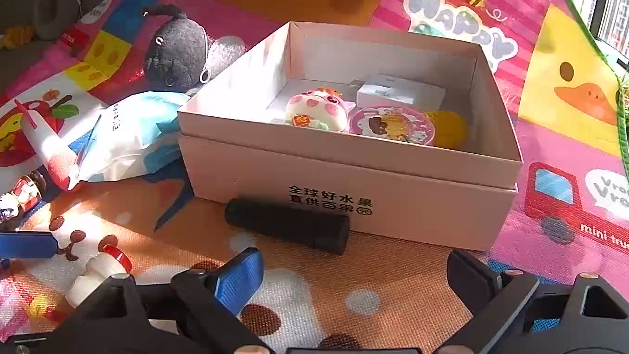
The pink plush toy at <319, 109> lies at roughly 10.1 in from the camera.
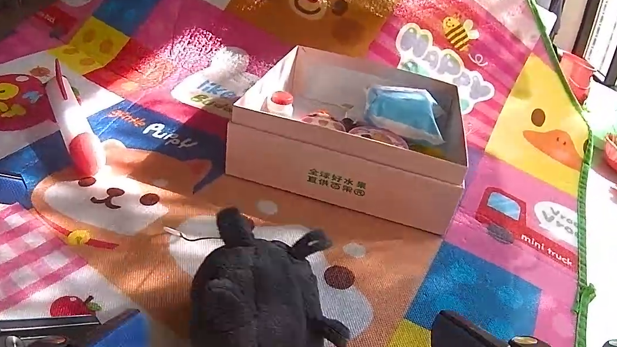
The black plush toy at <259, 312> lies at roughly 7.2 in from the camera.
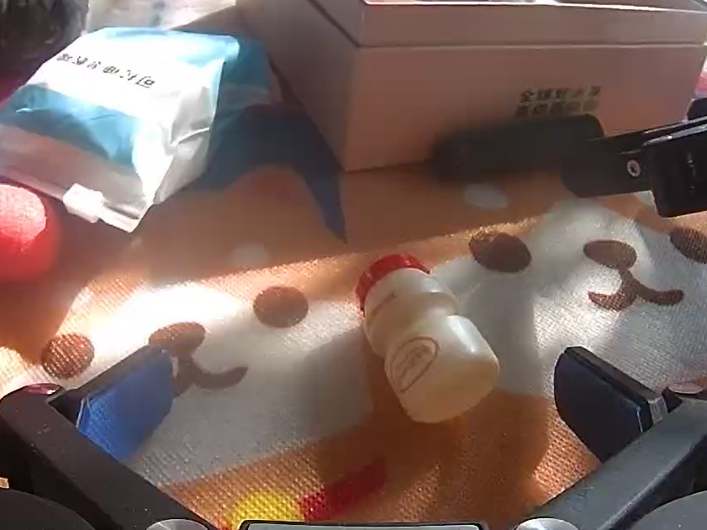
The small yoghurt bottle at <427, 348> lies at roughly 5.9 in from the camera.
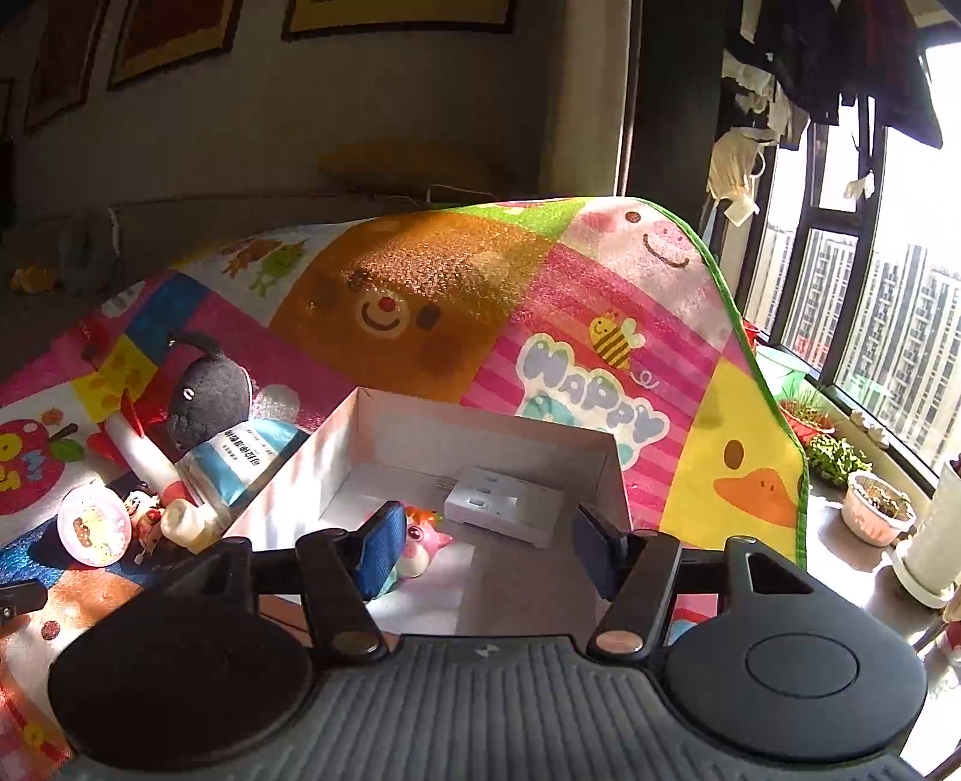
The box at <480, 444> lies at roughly 12.9 in from the camera.
